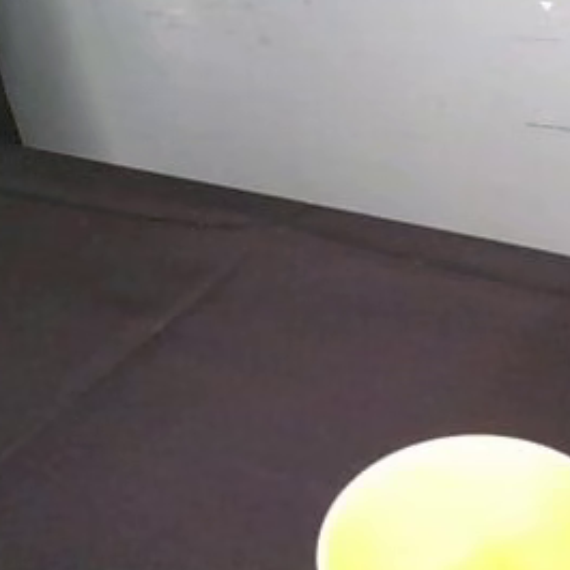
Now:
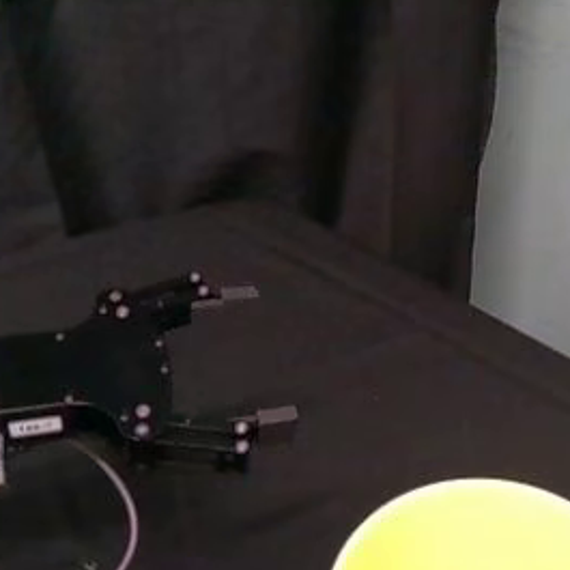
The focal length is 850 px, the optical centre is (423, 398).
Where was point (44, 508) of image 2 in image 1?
out of view
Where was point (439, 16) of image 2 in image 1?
out of view
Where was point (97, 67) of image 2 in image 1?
out of view
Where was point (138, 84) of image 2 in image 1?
out of view
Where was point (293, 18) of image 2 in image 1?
out of view
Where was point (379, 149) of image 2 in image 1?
out of view
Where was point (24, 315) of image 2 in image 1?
out of view
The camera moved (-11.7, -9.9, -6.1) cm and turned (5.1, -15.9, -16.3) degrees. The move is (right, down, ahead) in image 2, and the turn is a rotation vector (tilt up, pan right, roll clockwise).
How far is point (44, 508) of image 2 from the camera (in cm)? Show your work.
Same point in image 1: out of view, so can't triangulate
Depth by eye ~ 47.5 cm
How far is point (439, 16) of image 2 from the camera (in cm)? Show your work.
Same point in image 1: out of view, so can't triangulate
Depth by eye ~ 79.6 cm
